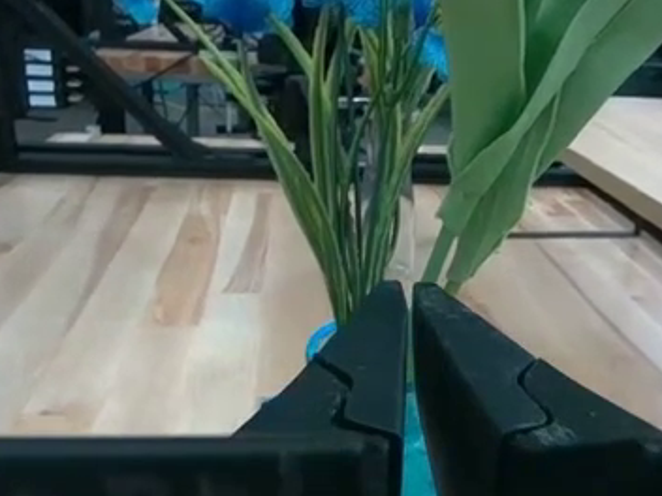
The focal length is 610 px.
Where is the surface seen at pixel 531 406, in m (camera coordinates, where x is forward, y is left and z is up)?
(0.063, -0.021, -0.016)

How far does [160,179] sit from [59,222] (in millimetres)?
153

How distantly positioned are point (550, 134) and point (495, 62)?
2.4 centimetres

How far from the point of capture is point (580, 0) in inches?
4.91

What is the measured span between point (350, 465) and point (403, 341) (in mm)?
48

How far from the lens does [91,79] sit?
27.95 inches

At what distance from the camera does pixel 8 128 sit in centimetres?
70.6

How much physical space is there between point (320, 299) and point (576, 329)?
19.8 cm

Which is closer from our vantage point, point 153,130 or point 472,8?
point 472,8

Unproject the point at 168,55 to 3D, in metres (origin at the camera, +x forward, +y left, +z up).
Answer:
(1.701, 0.451, 0.540)

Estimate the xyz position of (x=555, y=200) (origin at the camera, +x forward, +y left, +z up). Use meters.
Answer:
(0.723, -0.273, 0.058)

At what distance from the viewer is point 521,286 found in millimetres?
520

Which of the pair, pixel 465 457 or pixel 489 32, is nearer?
pixel 465 457

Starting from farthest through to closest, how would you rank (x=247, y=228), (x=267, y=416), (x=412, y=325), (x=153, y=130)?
(x=153, y=130) > (x=247, y=228) > (x=412, y=325) > (x=267, y=416)

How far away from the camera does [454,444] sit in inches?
3.02

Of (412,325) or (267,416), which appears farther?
(412,325)

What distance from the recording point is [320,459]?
36 mm

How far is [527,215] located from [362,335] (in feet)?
2.071

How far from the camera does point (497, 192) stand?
142mm

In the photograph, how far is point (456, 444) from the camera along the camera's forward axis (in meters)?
0.076

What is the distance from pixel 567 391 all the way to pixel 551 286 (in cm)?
48.6

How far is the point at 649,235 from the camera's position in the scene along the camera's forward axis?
636 millimetres

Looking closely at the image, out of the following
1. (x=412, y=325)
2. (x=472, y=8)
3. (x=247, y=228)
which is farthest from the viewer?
(x=247, y=228)
